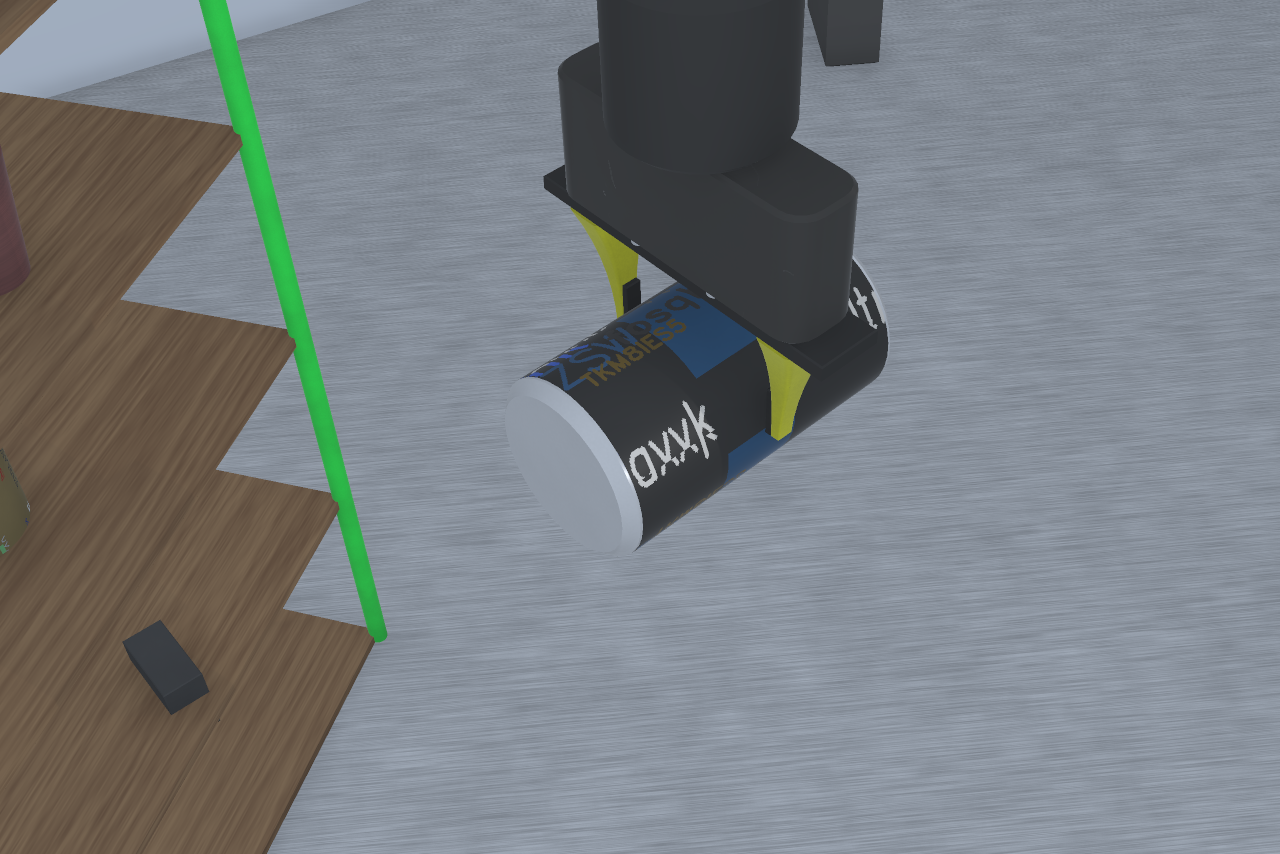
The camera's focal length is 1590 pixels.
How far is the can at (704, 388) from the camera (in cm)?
51.7
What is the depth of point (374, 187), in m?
2.061
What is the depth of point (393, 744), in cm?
145.6
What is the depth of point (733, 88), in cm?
41.8
